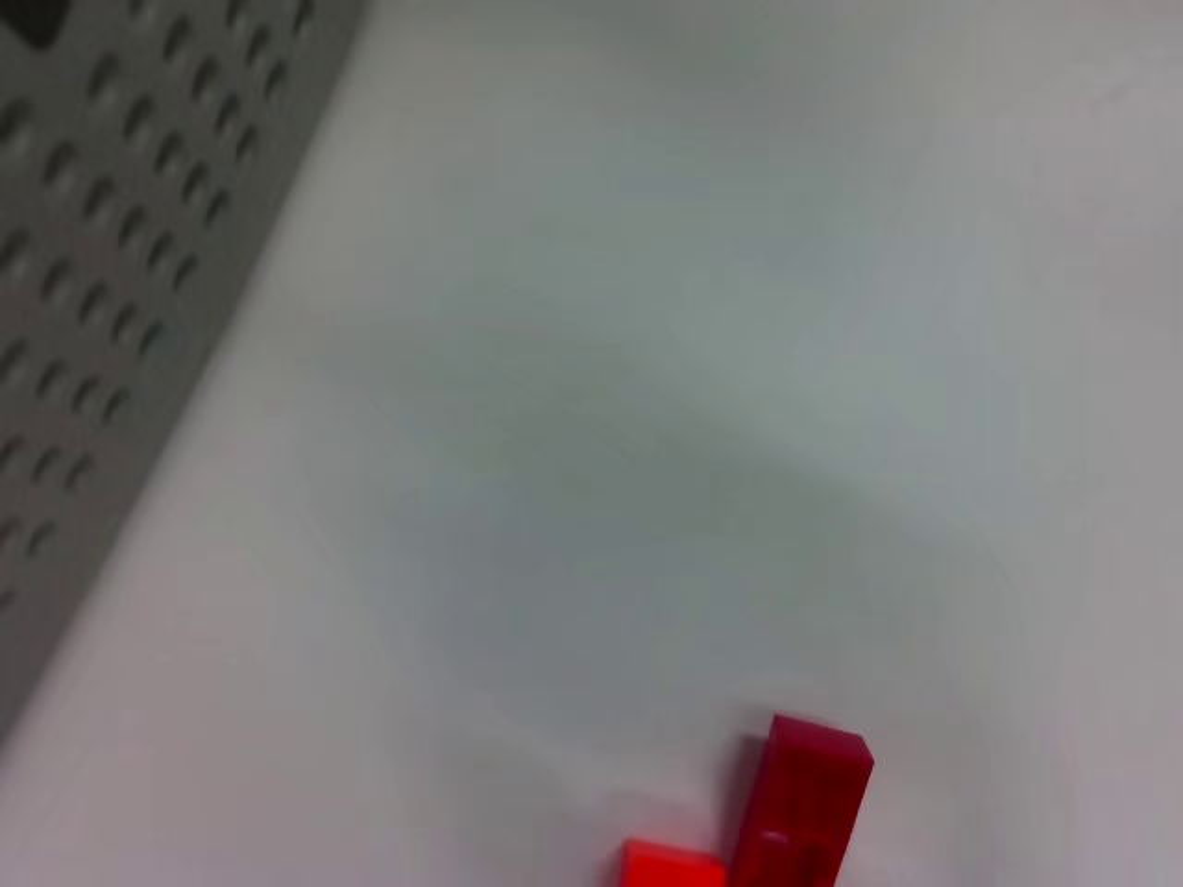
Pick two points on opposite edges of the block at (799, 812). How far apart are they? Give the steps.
True span ≈ 1.7 cm
Edges: (749, 797), (853, 828)
Span in the image = √((853 − 749)² + (828 − 797)²) = 109 px
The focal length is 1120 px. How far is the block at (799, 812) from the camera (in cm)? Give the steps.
Depth = focal length × true span ÷ span in the image = 1120 × 1.7 ÷ 109 = 17.5 cm
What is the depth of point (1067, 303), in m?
0.20
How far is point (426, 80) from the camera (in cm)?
20.0
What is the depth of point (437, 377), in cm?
19.5
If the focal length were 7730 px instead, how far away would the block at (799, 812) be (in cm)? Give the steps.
Depth = focal length × true span ÷ span in the image = 7730 × 1.7 ÷ 109 = 120.6 cm
